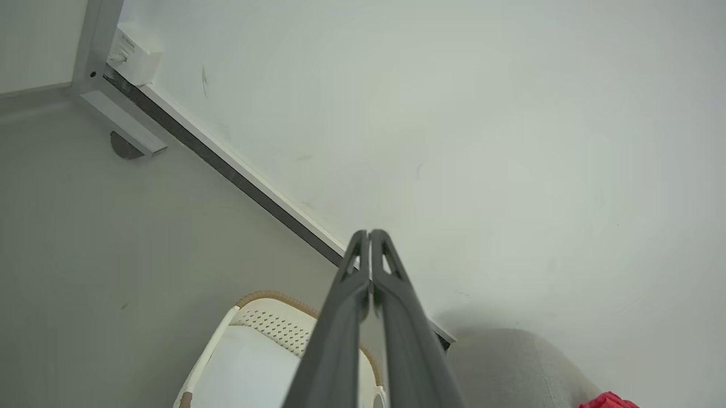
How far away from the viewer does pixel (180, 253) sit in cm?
52.6 centimetres

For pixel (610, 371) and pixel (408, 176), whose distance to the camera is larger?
pixel (610, 371)

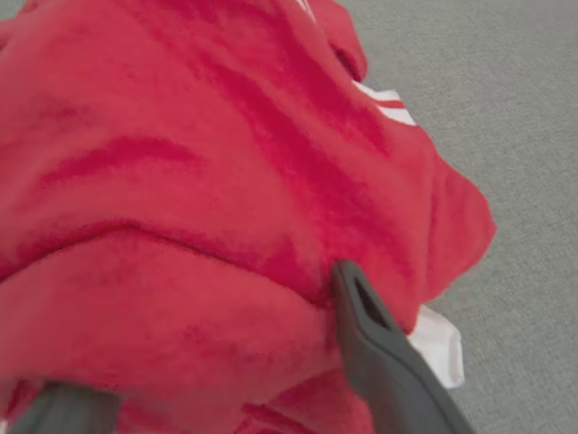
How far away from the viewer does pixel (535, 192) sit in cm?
23.2 centimetres

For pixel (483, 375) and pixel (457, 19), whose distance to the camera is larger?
pixel (457, 19)

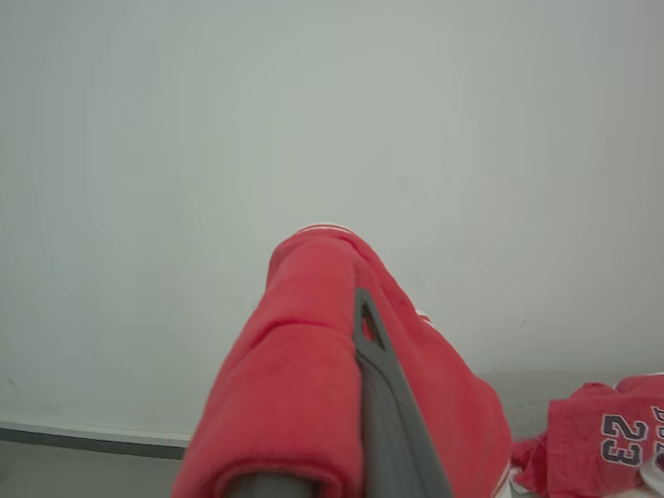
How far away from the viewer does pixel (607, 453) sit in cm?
22.6 centimetres

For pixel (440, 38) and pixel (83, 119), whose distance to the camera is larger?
pixel (83, 119)

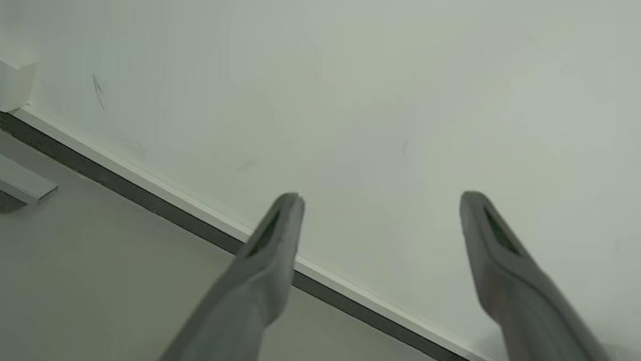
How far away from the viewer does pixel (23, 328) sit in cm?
52.7 centimetres

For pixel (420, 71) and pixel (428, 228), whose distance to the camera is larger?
pixel (428, 228)

